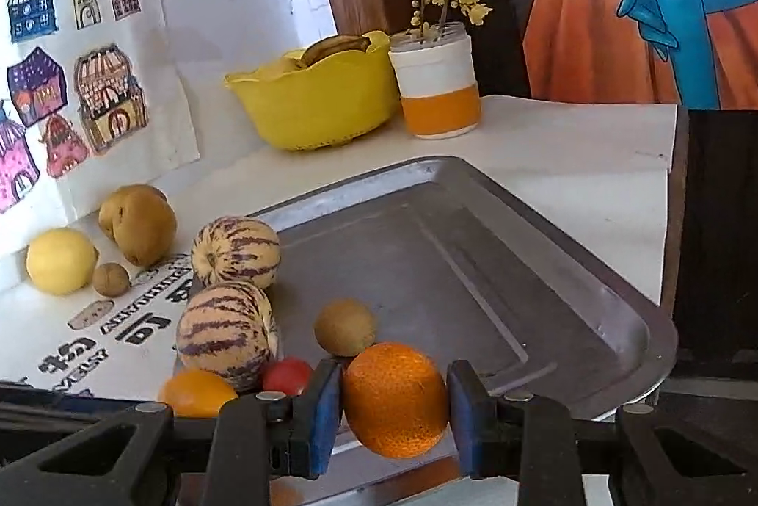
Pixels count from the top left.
The orange-white cup @ <434, 72> width?
74 millimeters.
